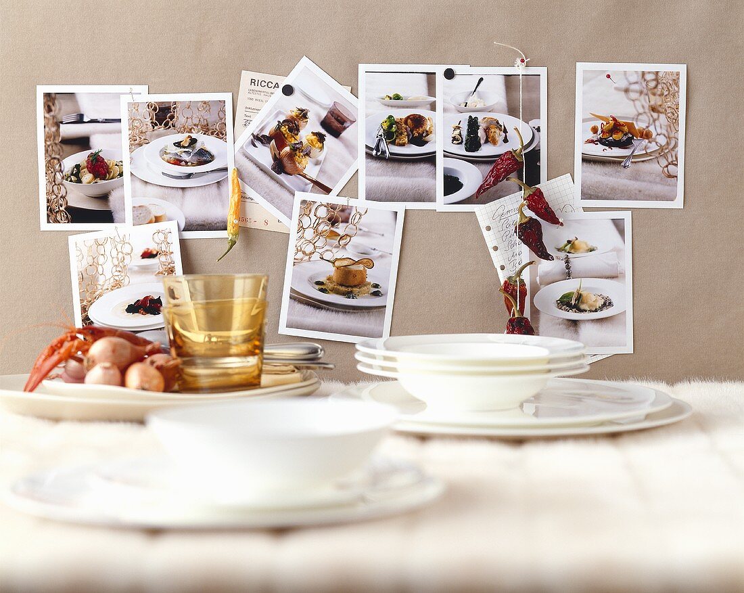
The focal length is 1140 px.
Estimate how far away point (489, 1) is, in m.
1.373
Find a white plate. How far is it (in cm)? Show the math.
Pixel: (188, 512)
Opposite edges: (7, 501), (441, 491)
Size in pixels = sqrt((441 - 7)**2 + (501 - 491)**2) = 434 px
Physical size ~ 28.3 cm
Depth = focal length * physical size / size in pixels = 1140 * 28.3 / 434 = 74.3 cm
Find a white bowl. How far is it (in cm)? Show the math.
Pixel: (272, 442)
Opposite edges: (164, 446), (383, 435)
Size in pixels = sqrt((383 - 164)**2 + (446 - 435)**2) = 219 px
Physical size ~ 14.2 cm
Depth = focal length * physical size / size in pixels = 1140 * 14.2 / 219 = 73.9 cm
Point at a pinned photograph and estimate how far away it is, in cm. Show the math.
Pixel: (299, 141)
Opposite edges: (263, 205), (333, 80)
Size in pixels = sqrt((333 - 263)**2 + (205 - 80)**2) = 143 px
Physical size ~ 17.6 cm
Depth = focal length * physical size / size in pixels = 1140 * 17.6 / 143 = 140.3 cm
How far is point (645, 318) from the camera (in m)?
1.405
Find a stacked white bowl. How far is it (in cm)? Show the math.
Pixel: (471, 367)
Opposite edges: (357, 367), (587, 367)
Size in pixels = 587 - 357 = 230 px
Physical size ~ 20.5 cm
Depth = focal length * physical size / size in pixels = 1140 * 20.5 / 230 = 101.6 cm
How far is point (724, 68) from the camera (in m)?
1.388
